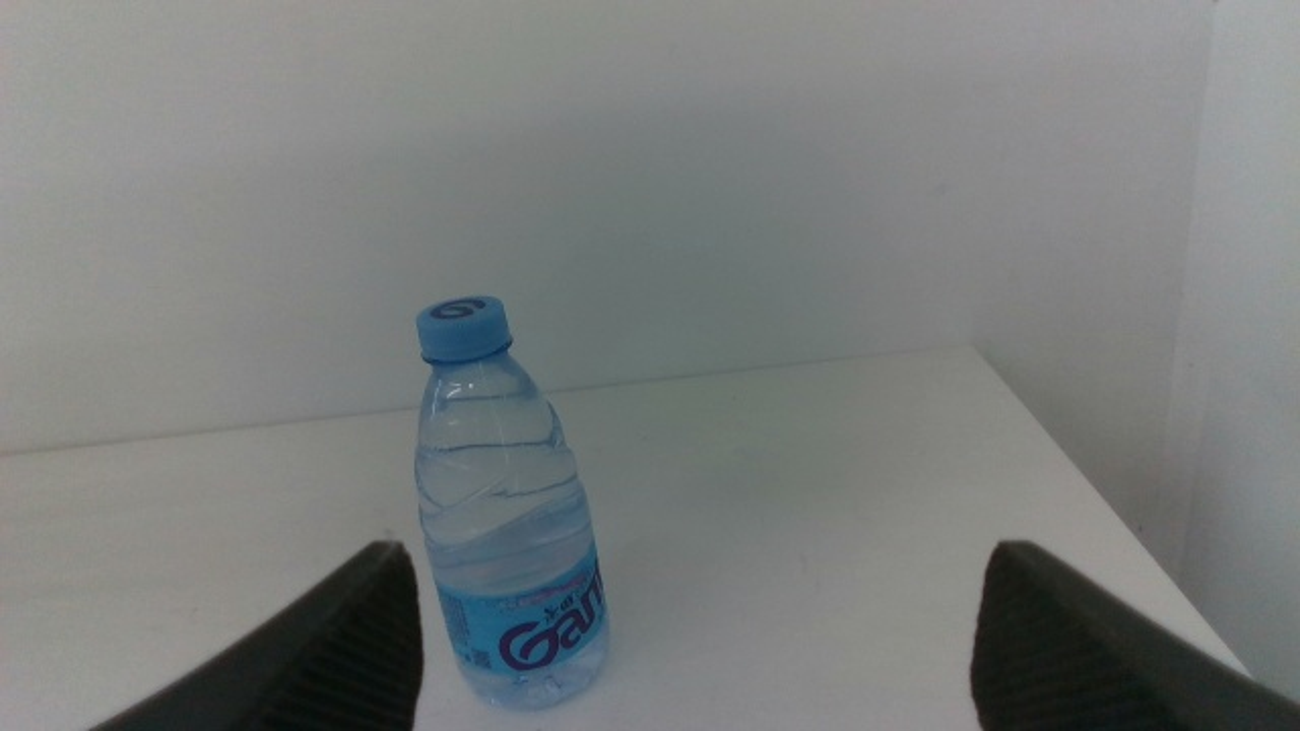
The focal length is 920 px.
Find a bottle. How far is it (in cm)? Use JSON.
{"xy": [502, 496], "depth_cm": 34.2}
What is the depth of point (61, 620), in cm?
47.0
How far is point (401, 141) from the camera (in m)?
0.594
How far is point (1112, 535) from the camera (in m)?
0.431
